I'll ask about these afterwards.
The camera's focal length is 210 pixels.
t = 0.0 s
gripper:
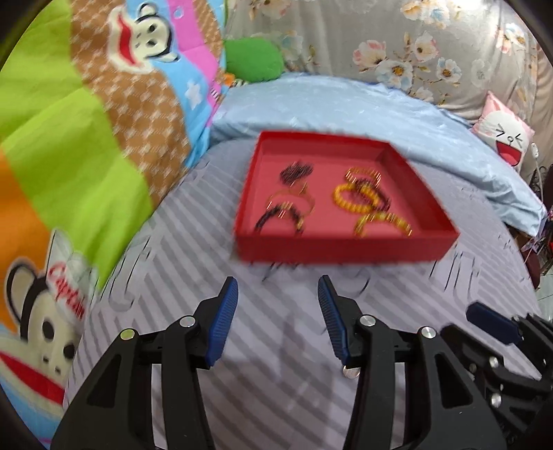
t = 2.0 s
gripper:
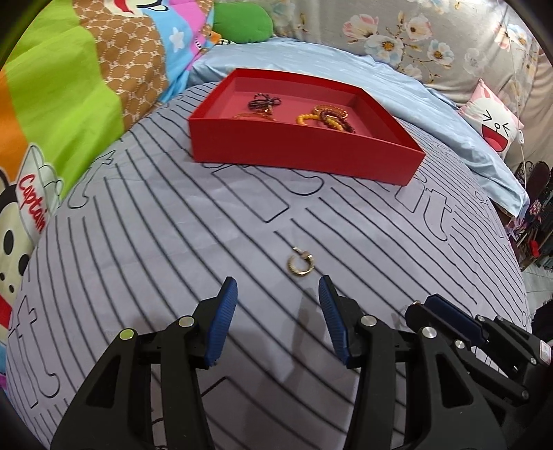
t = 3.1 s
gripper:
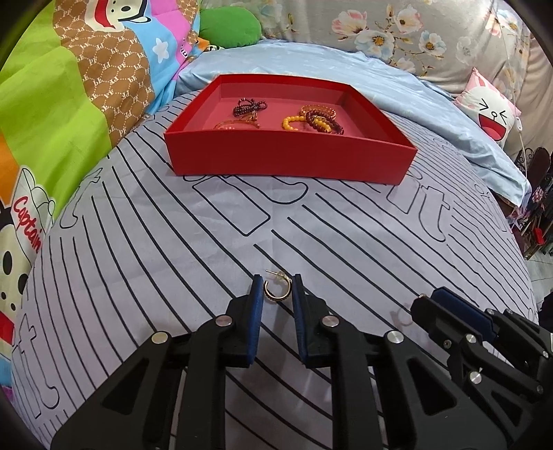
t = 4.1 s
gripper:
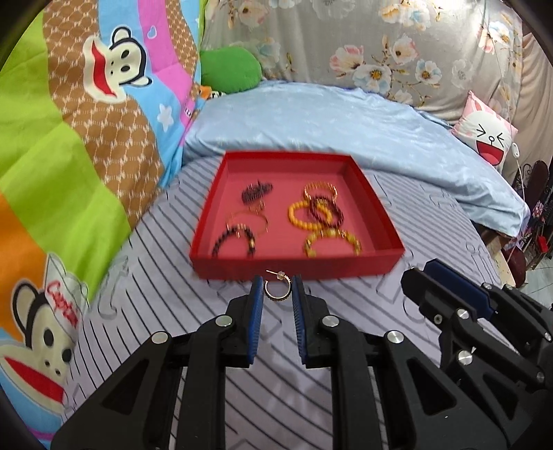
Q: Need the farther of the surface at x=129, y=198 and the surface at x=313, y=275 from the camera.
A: the surface at x=129, y=198
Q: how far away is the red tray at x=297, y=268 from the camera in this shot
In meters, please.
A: around 0.217 metres
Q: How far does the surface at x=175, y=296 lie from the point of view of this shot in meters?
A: around 0.217 metres
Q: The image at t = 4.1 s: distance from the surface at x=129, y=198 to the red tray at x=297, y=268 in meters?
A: around 0.276 metres
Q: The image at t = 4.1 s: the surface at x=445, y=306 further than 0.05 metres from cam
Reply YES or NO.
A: YES
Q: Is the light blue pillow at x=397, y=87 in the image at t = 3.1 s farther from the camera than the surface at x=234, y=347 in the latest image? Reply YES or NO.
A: YES
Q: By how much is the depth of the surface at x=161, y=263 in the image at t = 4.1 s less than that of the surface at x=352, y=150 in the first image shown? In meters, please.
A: 0.106 metres
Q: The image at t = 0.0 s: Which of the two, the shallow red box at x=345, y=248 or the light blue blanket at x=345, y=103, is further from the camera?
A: the light blue blanket
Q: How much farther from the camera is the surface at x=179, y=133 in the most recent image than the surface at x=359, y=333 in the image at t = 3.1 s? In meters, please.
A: 0.359 metres
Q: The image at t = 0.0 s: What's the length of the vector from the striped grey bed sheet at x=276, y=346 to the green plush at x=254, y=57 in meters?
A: around 1.040 metres
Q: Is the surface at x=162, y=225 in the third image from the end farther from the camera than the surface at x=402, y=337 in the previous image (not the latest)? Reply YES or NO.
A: YES
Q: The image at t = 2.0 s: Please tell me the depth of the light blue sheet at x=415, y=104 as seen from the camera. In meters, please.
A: around 0.426 metres
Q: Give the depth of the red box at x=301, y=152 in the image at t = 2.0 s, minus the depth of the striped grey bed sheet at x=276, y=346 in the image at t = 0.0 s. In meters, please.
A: 0.033 metres
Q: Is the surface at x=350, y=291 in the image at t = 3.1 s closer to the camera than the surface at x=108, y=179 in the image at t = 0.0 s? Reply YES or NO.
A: YES
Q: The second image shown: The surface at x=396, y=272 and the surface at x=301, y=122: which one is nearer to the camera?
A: the surface at x=396, y=272
